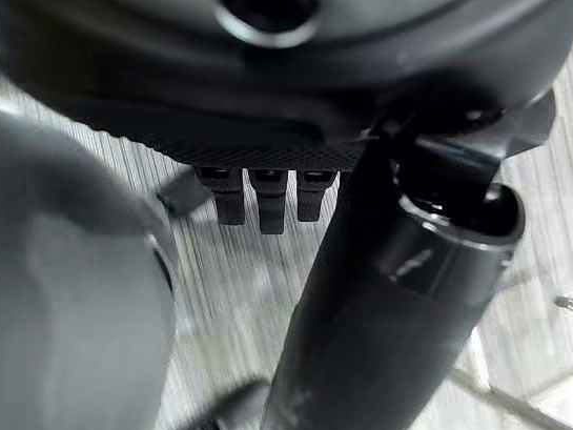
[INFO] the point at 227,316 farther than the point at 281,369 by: 53.3 centimetres
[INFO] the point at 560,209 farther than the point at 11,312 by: 65.6 centimetres
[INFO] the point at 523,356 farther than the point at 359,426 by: 65.2 centimetres
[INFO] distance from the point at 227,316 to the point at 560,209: 88.1 centimetres
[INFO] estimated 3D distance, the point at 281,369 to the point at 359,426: 2.6 centimetres
